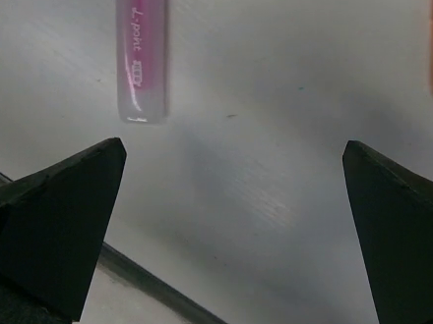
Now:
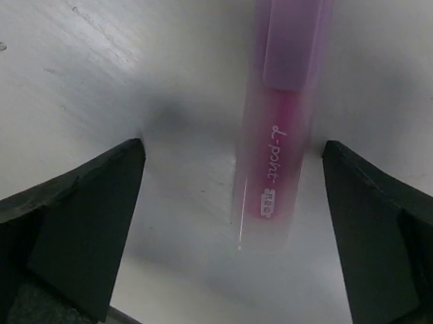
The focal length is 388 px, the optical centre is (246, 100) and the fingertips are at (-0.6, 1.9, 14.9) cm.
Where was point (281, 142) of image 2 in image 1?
[140, 20]
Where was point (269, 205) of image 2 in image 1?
[138, 75]
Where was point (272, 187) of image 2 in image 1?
[138, 58]
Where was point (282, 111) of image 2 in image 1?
out of view
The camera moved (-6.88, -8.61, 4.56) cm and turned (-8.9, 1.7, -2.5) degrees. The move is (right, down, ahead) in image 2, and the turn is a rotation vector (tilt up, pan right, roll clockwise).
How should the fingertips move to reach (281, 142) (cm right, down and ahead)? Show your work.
Same point in image 1: (140, 20)
Lens distortion: small
With the camera's turn undone = (140, 20) rotated by (8.9, -1.7, 2.5) degrees = (127, -52)
Parallax in y = -52 − 142 = -194 px
Pixels from centre = -52 − 100 = -152 px
Depth = (focal length × move down − pixels from centre × move ahead) ÷ parallax = (388 × (-8.61) − (-152) × 4.56) ÷ (-194) = (-3340.68 − (-693.12)) ÷ (-194) = -2647.56 ÷ (-194) = 13.6 cm
Right of the camera = (x − centre x) × depth ÷ focal length = (281 − 246) × 13.6 ÷ 388 = 1.2 cm
Down from the camera = (y − centre y) × depth ÷ focal length = (142 − 100) × 13.6 ÷ 388 = 1.5 cm
From the fingertips = (right, down, depth) − fingertips = (1.2, 1.5, 13.6) − (-0.6, 1.9, 14.9) = (1.8, -0.4, -1.3) cm
Would the fingertips close on that exact spot? maybe
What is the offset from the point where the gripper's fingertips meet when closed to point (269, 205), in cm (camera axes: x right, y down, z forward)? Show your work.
Same point in image 1: (138, 75)
Lens distortion: small
With the camera's turn undone = (138, 75) rotated by (8.9, -1.7, 2.5) degrees = (125, 8)
Parallax in y = 8 − 205 = -197 px
Pixels from centre = 8 − 100 = -92 px
Depth = (focal length × move down − pixels from centre × move ahead) ÷ parallax = (388 × (-8.61) − (-92) × 4.56) ÷ (-197) = (-3340.68 − (-419.52)) ÷ (-197) = -2921.16 ÷ (-197) = 14.8 cm
Right of the camera = (x − centre x) × depth ÷ focal length = (269 − 246) × 14.8 ÷ 388 = 0.9 cm
Down from the camera = (y − centre y) × depth ÷ focal length = (205 − 100) × 14.8 ÷ 388 = 4.0 cm
From the fingertips = (right, down, depth) − fingertips = (0.9, 4.0, 14.8) − (-0.6, 1.9, 14.9) = (1.5, 2.1, -0.1) cm
Would the fingertips close on that exact spot? maybe
